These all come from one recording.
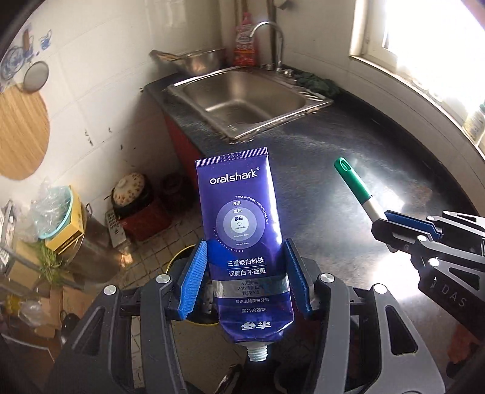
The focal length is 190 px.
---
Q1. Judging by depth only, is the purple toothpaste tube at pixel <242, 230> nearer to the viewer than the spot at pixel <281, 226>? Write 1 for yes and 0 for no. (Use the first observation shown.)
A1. 1

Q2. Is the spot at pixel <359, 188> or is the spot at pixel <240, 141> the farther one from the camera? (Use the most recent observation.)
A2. The spot at pixel <240, 141>

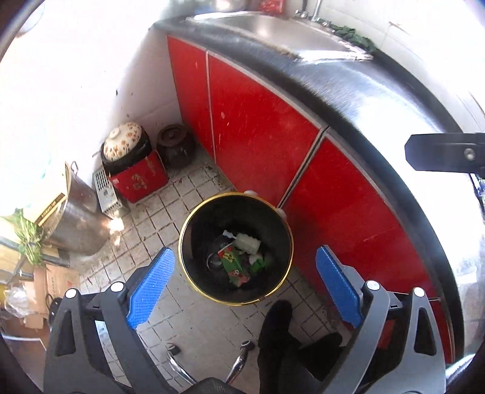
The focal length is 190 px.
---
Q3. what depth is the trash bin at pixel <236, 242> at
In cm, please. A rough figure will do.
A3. 57 centimetres

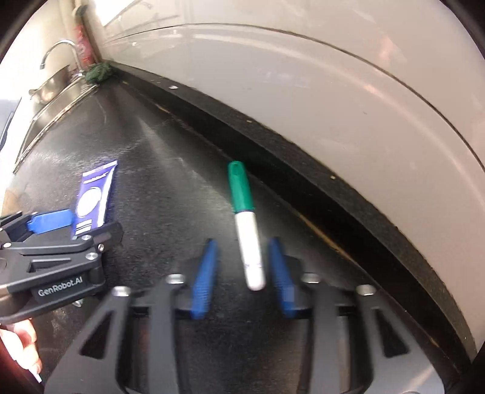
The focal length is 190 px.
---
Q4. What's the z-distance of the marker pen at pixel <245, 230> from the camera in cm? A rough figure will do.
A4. 12 centimetres

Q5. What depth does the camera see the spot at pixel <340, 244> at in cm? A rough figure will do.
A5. 12 centimetres

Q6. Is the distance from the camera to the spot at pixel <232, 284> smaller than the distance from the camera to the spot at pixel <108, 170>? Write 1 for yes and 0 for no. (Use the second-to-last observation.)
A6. 1

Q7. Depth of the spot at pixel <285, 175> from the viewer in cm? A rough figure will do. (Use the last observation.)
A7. 12 centimetres

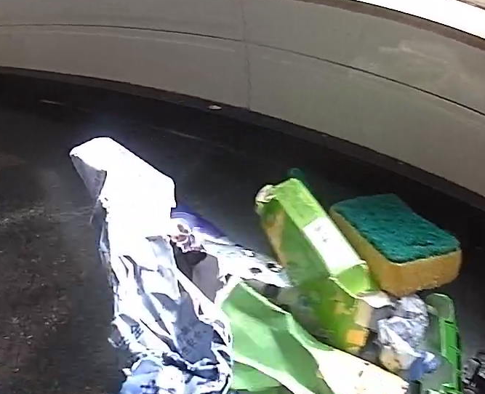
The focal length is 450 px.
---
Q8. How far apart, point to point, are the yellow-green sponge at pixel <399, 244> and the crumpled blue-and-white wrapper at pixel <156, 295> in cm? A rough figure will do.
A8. 22 centimetres

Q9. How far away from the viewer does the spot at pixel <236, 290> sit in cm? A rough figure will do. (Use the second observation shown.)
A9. 46 centimetres

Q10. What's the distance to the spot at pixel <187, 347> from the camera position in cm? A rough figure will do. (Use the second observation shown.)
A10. 62 centimetres

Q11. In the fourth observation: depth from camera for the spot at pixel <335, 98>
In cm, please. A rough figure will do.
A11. 38 centimetres

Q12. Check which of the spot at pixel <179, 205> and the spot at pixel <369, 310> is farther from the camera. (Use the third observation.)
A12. The spot at pixel <179, 205>

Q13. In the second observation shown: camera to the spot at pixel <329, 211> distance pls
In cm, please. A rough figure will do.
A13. 36 centimetres

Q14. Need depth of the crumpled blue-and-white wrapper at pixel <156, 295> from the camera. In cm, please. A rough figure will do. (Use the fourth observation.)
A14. 12 centimetres

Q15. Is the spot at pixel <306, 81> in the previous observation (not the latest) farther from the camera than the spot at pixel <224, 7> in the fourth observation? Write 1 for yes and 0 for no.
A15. 0

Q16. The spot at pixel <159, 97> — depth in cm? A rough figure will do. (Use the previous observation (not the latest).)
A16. 19 centimetres

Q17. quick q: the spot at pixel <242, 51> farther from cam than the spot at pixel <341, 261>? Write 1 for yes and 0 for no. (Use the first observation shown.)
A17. 1

